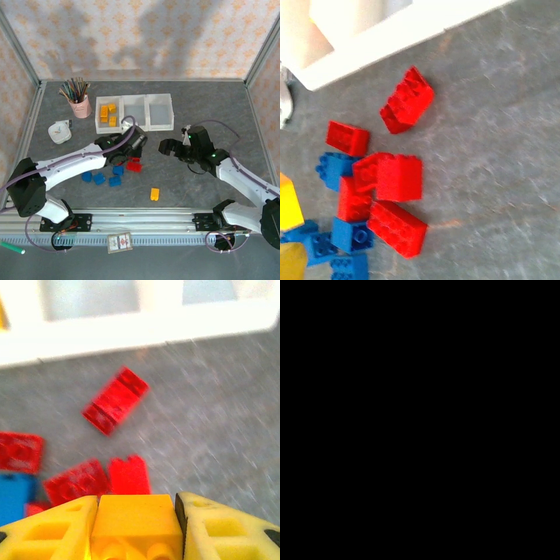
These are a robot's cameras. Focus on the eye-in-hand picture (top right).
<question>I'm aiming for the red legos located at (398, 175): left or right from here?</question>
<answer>My answer: left.</answer>
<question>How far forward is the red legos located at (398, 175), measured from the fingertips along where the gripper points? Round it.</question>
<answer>Around 13 centimeters forward.</answer>
